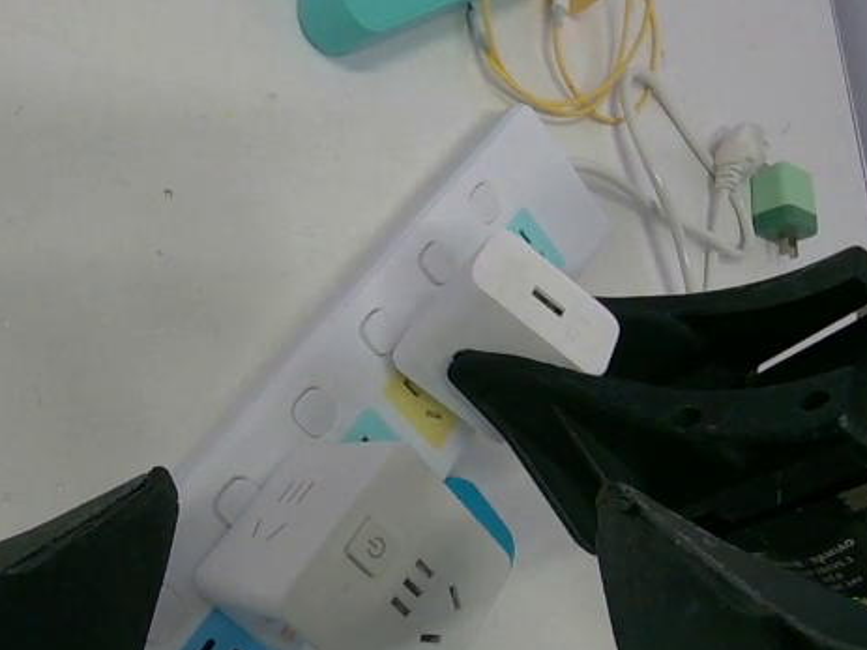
**Which way in the image, up or down, should the robot move the white cube adapter at <354, 551> to put it at the white power strip at <334, 388>?**
up

**Does the white cube adapter at <354, 551> measure over 200 millimeters across? Reply YES or NO.**
NO

